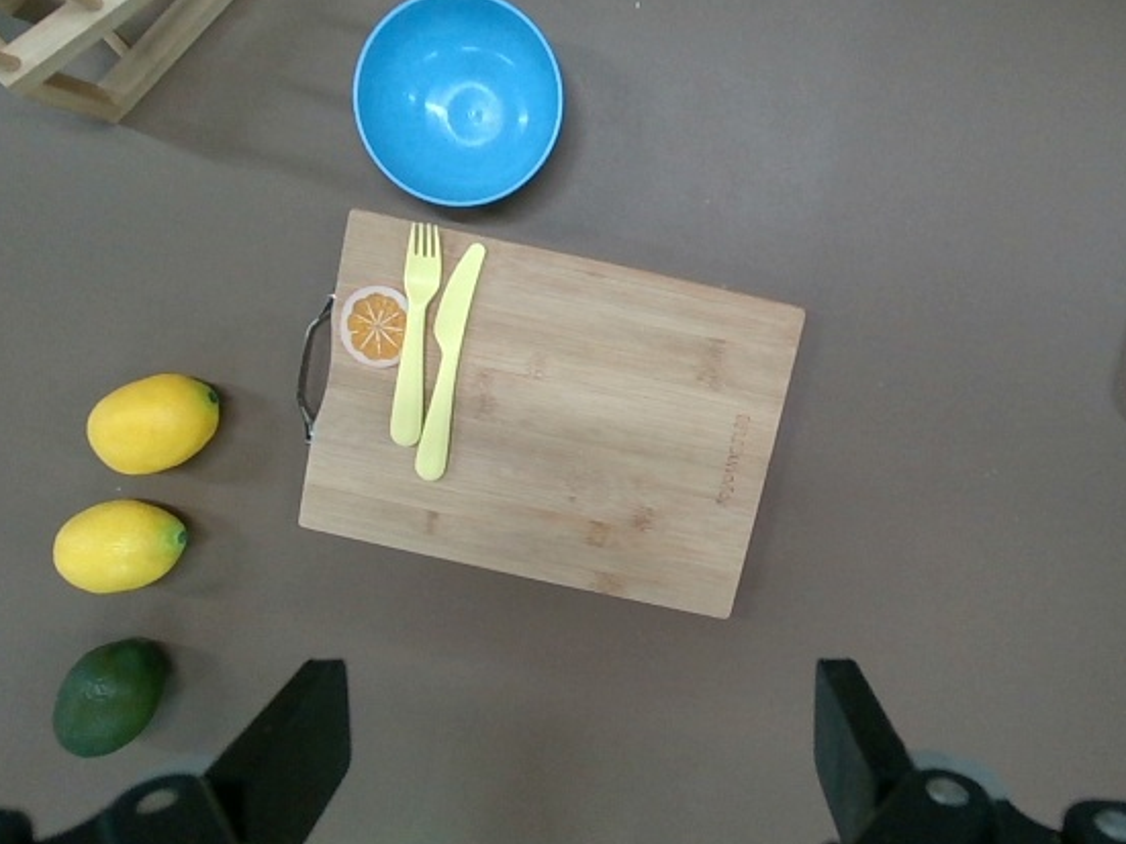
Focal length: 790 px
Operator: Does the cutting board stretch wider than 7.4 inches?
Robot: yep
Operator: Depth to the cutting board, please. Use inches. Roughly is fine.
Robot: 22
